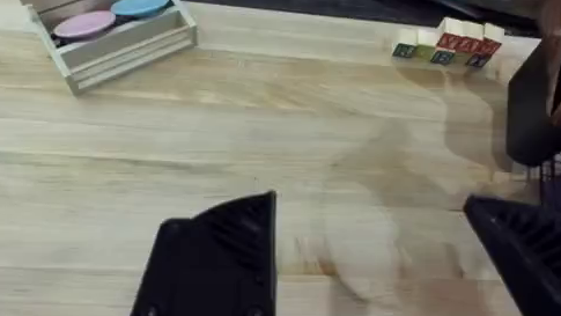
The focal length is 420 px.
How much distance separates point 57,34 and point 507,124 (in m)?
0.643

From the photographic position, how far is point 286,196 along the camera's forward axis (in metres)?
0.549

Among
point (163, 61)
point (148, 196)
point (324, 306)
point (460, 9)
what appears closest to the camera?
point (324, 306)

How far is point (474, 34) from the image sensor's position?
2.110ft

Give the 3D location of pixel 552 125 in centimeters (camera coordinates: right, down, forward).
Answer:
(33.6, -4.0, 52.3)

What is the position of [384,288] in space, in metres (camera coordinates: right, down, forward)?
(0.128, 0.160, 0.511)

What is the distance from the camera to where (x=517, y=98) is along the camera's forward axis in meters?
0.614

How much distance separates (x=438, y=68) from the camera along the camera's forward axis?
2.248ft

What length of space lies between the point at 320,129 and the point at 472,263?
0.877ft

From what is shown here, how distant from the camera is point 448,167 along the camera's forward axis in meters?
0.602

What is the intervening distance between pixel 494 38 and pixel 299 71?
0.299 metres

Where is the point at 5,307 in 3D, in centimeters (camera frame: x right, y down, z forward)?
(-29.9, 16.2, 45.0)

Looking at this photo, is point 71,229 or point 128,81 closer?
point 71,229

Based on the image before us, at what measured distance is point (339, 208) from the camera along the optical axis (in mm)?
552

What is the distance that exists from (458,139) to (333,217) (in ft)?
0.771

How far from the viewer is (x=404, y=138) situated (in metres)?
0.615

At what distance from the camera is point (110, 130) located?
56.1 centimetres

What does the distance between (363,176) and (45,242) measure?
40.5 centimetres

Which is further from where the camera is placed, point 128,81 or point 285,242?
point 128,81

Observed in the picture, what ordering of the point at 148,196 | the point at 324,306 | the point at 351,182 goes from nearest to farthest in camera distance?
the point at 324,306, the point at 148,196, the point at 351,182

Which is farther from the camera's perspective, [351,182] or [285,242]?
[351,182]

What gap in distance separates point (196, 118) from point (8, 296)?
304mm

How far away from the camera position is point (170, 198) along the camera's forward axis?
0.529m
